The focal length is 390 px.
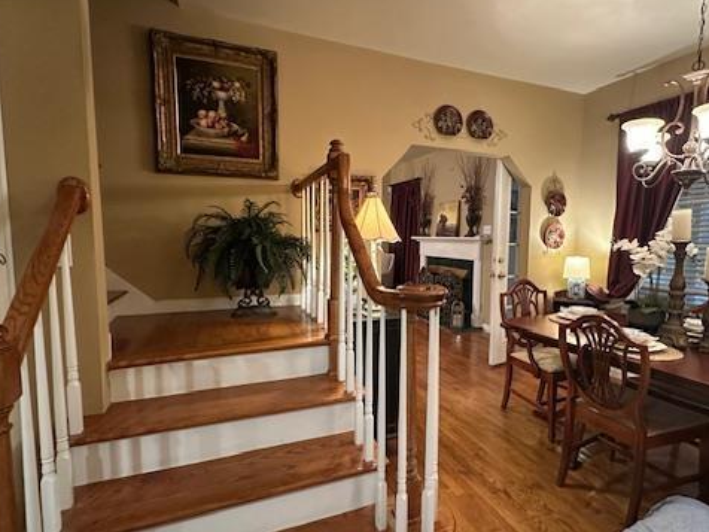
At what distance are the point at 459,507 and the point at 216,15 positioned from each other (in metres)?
3.39

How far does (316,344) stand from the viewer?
79.7 inches

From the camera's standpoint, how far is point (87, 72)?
1646 mm

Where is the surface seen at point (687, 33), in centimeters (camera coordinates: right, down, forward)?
(246, -171, 275)

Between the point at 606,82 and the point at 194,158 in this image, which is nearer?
the point at 194,158

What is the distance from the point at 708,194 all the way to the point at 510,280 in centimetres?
180

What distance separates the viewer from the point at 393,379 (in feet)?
7.85

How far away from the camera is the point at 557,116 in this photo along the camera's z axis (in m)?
3.91

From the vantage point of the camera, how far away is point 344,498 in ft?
5.17

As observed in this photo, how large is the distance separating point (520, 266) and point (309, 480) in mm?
3261

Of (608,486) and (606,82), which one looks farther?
(606,82)

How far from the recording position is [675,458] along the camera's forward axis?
2.27 meters

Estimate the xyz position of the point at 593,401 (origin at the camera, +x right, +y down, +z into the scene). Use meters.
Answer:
(1.25, 0.71, 1.95)

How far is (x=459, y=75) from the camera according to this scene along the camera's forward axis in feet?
11.5

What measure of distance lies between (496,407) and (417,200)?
15.3 ft

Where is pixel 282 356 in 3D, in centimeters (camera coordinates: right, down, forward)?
(-35, 46, 201)

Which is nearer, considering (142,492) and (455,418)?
(142,492)

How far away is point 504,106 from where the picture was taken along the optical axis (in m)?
3.70

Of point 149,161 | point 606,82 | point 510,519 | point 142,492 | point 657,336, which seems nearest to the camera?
point 142,492

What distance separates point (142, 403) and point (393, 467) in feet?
3.90

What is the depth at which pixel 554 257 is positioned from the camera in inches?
157

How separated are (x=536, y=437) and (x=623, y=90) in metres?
3.27

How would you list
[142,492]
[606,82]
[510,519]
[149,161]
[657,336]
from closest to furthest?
1. [142,492]
2. [510,519]
3. [657,336]
4. [149,161]
5. [606,82]
